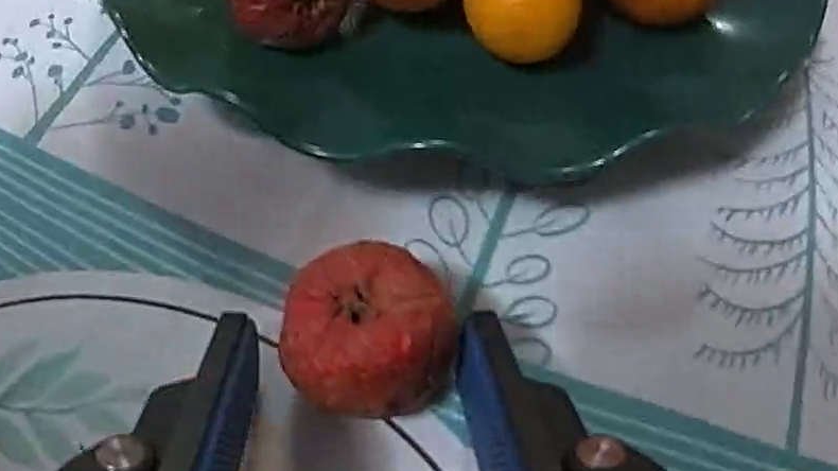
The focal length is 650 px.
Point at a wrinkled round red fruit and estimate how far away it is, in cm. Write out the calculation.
Location: (367, 319)
Endpoints: (357, 416), (380, 241)
Apparent span = sqrt((380 - 357)^2 + (416 - 241)^2) = 177 px
Real span: about 3.1 cm
Depth = focal length * real span / apparent span = 650 * 3.1 / 177 = 11.4 cm
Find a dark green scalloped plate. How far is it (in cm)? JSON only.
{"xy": [408, 85], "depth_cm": 16.2}
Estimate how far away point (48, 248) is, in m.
0.147
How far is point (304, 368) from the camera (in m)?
0.104
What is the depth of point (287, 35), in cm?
16.3
